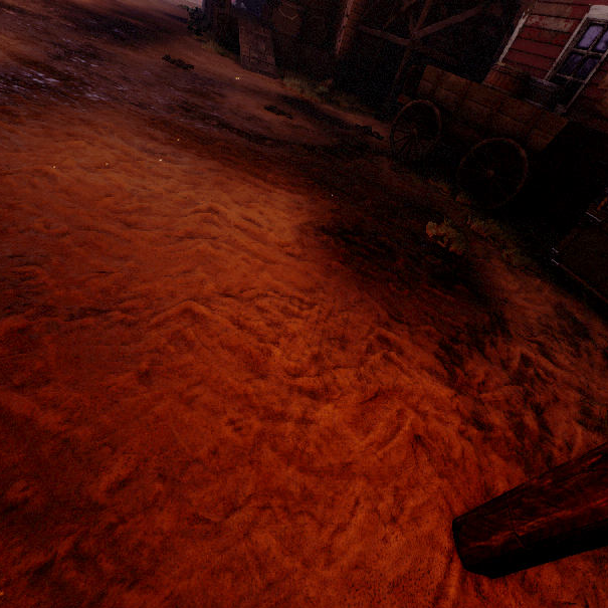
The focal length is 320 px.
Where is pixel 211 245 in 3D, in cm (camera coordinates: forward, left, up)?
(265, 76, 48)

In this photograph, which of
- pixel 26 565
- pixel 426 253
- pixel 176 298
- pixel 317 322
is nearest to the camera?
pixel 26 565

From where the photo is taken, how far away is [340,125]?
25.0 feet

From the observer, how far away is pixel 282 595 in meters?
1.22

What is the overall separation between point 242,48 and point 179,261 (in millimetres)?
10445

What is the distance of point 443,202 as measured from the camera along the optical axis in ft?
17.7

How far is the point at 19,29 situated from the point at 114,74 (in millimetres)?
2088

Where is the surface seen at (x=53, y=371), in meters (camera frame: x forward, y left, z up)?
(1.58, 1.21, -0.32)

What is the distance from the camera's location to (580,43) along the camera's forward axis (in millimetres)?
7706

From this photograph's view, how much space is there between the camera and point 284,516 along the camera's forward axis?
140cm

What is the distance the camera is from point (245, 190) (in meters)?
3.56

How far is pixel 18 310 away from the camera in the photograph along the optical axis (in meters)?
1.75

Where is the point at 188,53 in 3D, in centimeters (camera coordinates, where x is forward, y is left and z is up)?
(848, 308, 669)

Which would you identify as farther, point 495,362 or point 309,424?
point 495,362

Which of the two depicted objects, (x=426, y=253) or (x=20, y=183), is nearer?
(x=20, y=183)

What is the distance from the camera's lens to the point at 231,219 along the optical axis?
9.91 feet

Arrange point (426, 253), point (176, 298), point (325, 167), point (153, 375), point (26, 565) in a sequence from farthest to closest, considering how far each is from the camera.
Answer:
1. point (325, 167)
2. point (426, 253)
3. point (176, 298)
4. point (153, 375)
5. point (26, 565)

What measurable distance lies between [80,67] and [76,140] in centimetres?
295

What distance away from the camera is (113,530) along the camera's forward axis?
1.22 meters

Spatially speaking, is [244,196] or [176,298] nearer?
[176,298]

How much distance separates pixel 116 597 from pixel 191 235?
7.37 ft

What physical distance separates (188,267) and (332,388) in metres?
1.35

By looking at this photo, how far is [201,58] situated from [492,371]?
1027 centimetres
